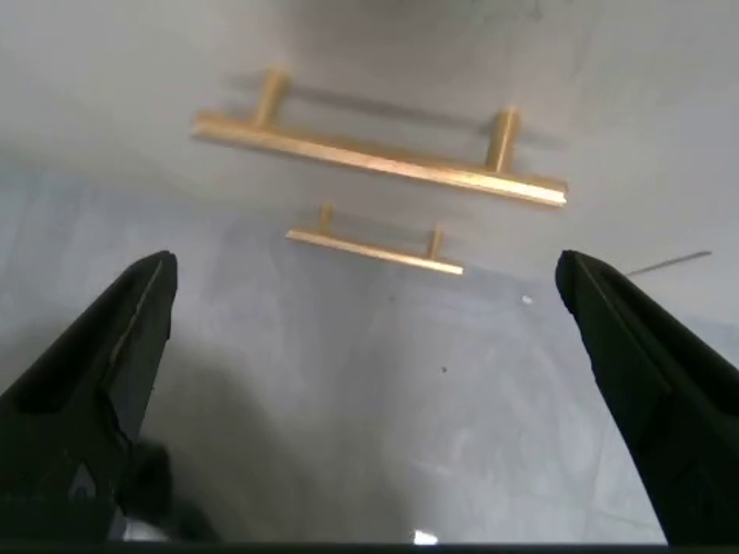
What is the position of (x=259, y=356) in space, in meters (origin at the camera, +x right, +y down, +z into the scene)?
(-0.134, 0.096, 0.602)

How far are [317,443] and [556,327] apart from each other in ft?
1.006

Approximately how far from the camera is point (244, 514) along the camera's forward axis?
0.600 meters

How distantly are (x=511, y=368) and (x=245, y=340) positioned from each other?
313 mm

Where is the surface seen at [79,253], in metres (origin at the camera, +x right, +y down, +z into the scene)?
(-0.375, -0.031, 0.623)

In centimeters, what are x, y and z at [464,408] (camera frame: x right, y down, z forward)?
(10.6, 15.0, 58.2)

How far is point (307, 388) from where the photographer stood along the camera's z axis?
596mm

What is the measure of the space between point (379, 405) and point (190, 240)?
307 mm

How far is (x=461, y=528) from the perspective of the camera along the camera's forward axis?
22.43 inches

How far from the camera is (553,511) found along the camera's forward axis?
56.6 cm

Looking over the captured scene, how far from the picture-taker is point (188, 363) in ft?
1.992

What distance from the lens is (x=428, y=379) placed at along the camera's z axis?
23.08 inches

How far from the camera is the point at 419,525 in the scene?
0.575m

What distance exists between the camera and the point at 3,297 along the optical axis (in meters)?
0.625

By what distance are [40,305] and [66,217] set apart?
0.391 feet

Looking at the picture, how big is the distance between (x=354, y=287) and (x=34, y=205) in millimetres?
436

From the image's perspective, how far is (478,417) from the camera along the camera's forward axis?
1.905 feet

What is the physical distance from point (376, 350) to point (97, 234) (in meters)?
0.385
